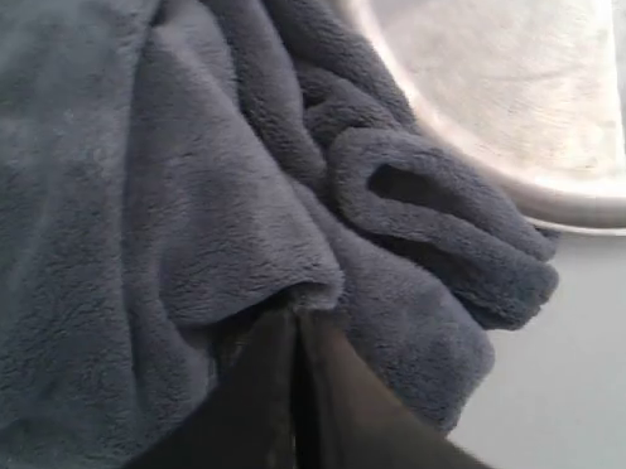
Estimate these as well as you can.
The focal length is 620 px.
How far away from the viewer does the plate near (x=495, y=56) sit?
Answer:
10.7 inches
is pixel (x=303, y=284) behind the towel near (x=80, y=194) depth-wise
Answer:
Yes
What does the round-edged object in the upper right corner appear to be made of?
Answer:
It appears to be made of metal.
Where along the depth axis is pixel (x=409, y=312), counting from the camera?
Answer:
9.1 inches
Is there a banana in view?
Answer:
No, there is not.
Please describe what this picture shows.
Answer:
The picture shows a crumpled, dark grey cloth lying on a pale surface beside a silvery, round-edged object, with a dark, blurred shape at the bottom edge.
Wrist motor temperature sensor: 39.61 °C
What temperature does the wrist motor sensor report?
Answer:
The wrist motor sensor reports a temperature of 39.61 °C.
